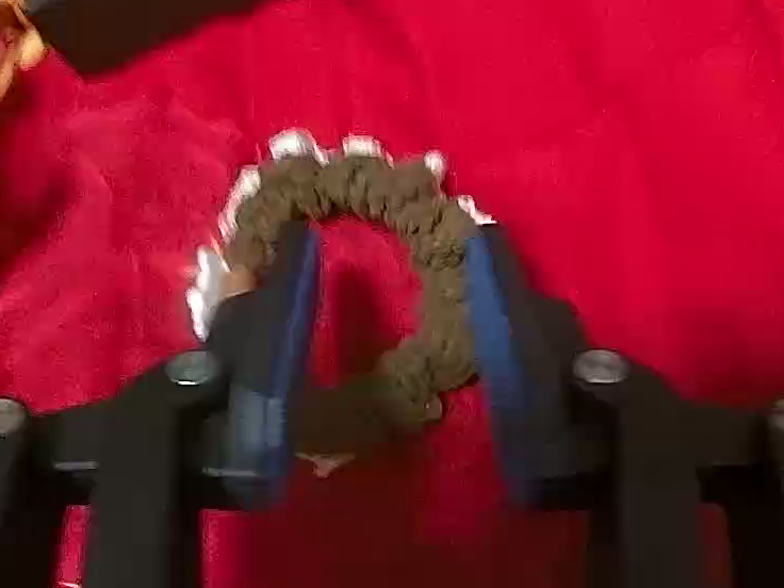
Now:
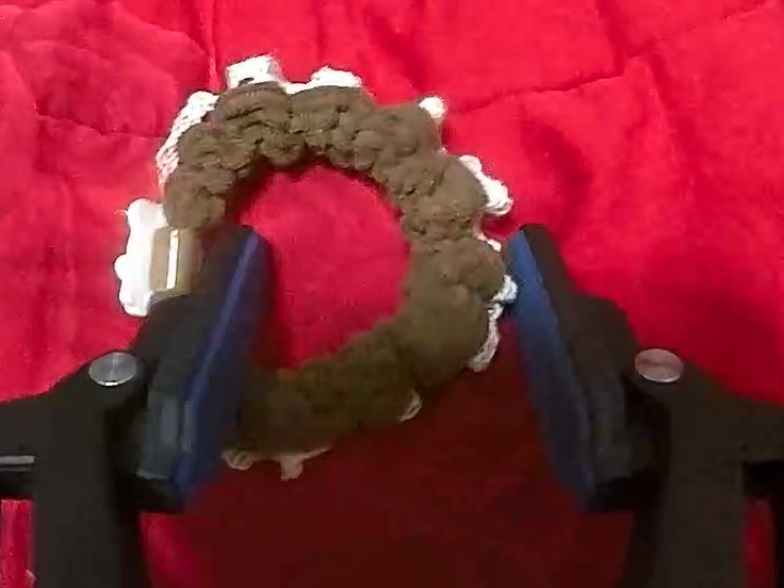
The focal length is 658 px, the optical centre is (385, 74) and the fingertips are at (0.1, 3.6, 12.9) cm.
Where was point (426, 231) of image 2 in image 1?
[430, 263]
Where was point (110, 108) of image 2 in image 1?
[171, 188]
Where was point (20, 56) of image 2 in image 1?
[96, 154]
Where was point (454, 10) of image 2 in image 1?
[456, 78]
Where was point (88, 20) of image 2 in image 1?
[152, 118]
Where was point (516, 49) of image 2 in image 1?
[508, 105]
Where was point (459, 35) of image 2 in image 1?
[461, 99]
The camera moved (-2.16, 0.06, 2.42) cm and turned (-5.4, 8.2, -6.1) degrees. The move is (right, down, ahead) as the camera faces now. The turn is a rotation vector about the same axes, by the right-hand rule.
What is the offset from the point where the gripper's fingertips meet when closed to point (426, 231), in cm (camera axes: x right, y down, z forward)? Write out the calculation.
Match in image 1: (430, 263)
Lens distortion: small
Corrected for the turn = (430, 263) rotated by (5.4, -8.2, 6.1) degrees = (319, 196)
Disparity in x = 319 - 426 = -107 px
Pixels from centre = 319 - 385 = -66 px
Depth = (focal length · move right - pixels from centre · move ahead) / disparity = (658 · (-2.16) - (-66) · 2.42) / (-107) = (-1421.28 - (-159.72)) / (-107) = -1261.56 / (-107) = 11.8 cm
Right of the camera = (x - centre x) · depth / focal length = (426 - 385) · 11.8 / 658 = 0.7 cm
Down from the camera = (y - centre y) · depth / focal length = (231 - 74) · 11.8 / 658 = 2.8 cm
From the fingertips = (right, down, depth) - fingertips = (0.7, 2.8, 11.8) - (0.1, 3.6, 12.9) = (0.6, -0.8, -1.1) cm
If I closed now, would that point be between the fingertips? maybe
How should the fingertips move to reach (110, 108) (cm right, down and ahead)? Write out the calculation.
Match in image 1: (171, 188)
Lens distortion: too large to triangulate
Estimated depth ≈ 13.5 cm
Right of the camera ≈ -6.0 cm
Down from the camera ≈ 0.7 cm
From the fingertips = (right, down, depth) - fingertips = (-6.0, 0.7, 13.5) - (0.1, 3.6, 12.9) = (-6.1, -2.9, 0.6) cm
If I closed now, would that point be between the fingertips? no
